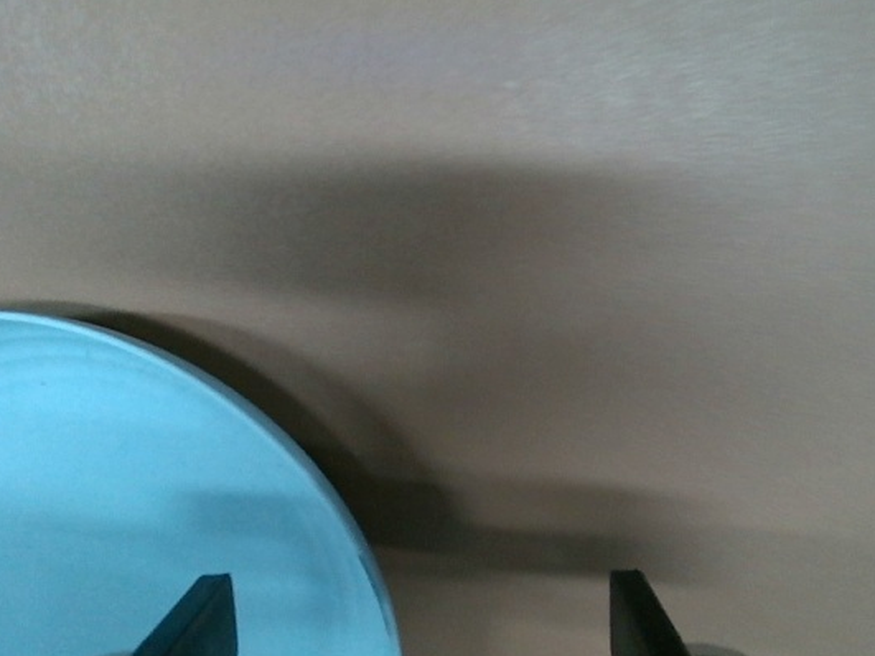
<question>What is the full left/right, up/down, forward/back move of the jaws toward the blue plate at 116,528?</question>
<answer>left 10 centimetres, up 0 centimetres, forward 3 centimetres</answer>
